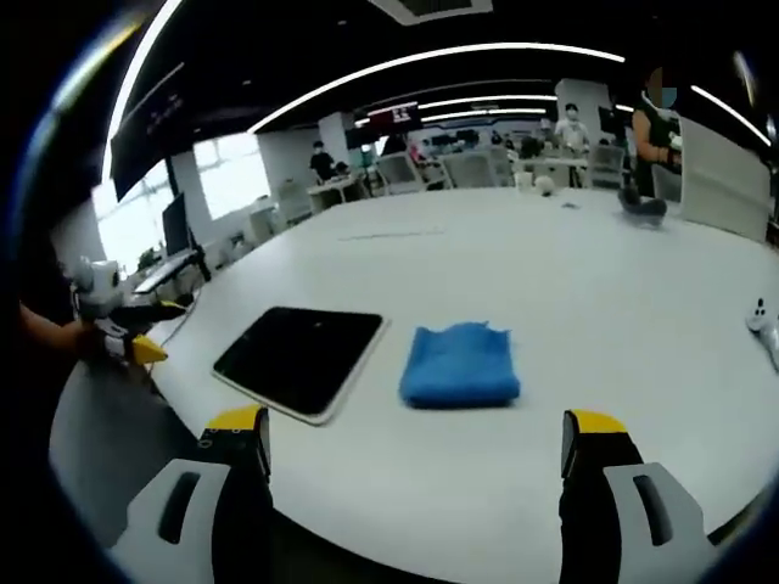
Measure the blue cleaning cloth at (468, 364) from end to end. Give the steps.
Actual size ~ 9.5 cm
Edges: (405, 368), (510, 362)
Apparent size = sqrt((510 - 405)**2 + (368 - 362)**2) = 105 px
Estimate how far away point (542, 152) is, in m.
2.622
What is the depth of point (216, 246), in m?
4.022
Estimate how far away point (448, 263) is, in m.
0.425
